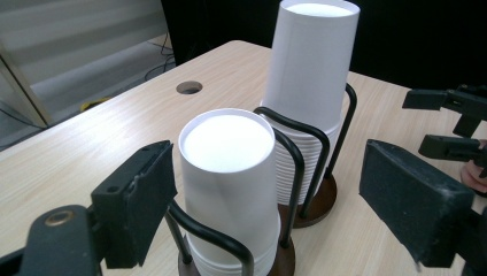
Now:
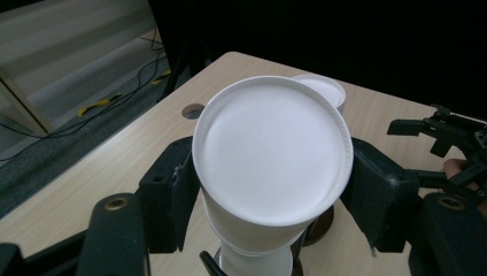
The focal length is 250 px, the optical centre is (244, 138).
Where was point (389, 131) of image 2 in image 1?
[405, 104]
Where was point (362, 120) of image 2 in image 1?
[372, 107]
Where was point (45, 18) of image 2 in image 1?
[58, 11]
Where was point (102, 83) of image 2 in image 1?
[109, 82]
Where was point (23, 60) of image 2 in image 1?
[31, 49]
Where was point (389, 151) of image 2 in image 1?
[403, 138]
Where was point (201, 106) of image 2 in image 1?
[198, 84]
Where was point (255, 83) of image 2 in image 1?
moved
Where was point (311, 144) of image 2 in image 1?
out of view
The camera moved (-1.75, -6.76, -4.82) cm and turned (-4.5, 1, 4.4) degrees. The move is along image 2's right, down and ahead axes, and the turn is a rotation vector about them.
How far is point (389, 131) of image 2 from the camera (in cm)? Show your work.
Match in image 1: (405, 104)
Lens distortion: small
With the camera's turn undone = (405, 104) rotated by (4.5, -1, -4.4) degrees = (398, 72)
Shift in y = 72 - 131 = -59 px
Pixels from centre = 72 - 138 = -66 px
Depth = (focal length * move down - pixels from centre * move ahead) / shift = (250 * (-6.76) - (-66) * (-4.82)) / (-59) = (-1690 - 318.12) / (-59) = -2008.12 / (-59) = 34.0 cm
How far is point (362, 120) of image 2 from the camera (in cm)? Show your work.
Match in image 1: (372, 107)
Lens distortion: small
With the camera's turn undone = (372, 107) rotated by (4.5, -1, -4.4) degrees = (365, 78)
Shift in y = 78 - 120 = -42 px
Pixels from centre = 78 - 138 = -60 px
Depth = (focal length * move down - pixels from centre * move ahead) / shift = (250 * (-6.76) - (-60) * (-4.82)) / (-42) = (-1690 - 289.2) / (-42) = -1979.2 / (-42) = 47.1 cm
